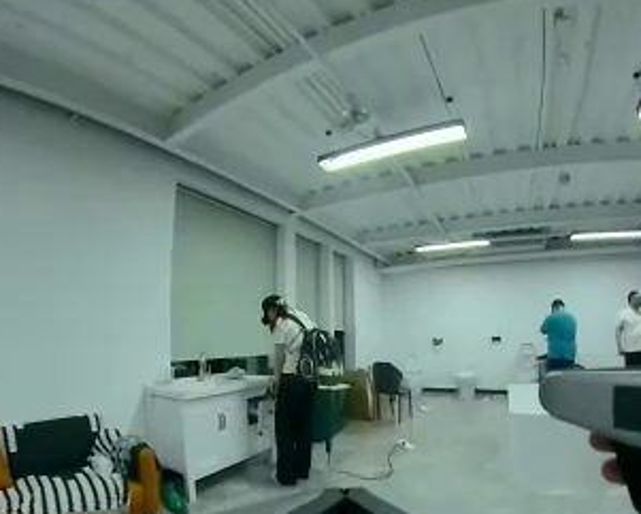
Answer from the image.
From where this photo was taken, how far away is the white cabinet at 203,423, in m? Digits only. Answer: 1.900
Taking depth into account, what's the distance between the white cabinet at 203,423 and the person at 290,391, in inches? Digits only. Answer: 25.2
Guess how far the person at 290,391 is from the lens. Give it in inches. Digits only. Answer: 82.7
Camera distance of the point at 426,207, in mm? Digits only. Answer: 3995
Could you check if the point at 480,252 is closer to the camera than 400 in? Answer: Yep.
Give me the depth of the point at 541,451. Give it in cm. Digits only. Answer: 175.8
